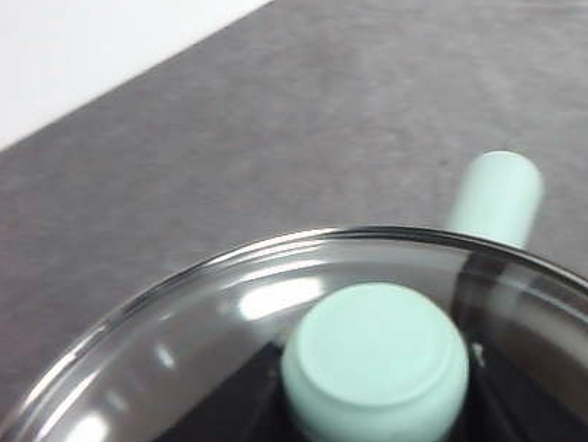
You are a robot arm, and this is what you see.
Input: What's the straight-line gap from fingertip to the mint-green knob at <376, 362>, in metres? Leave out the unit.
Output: 0.02
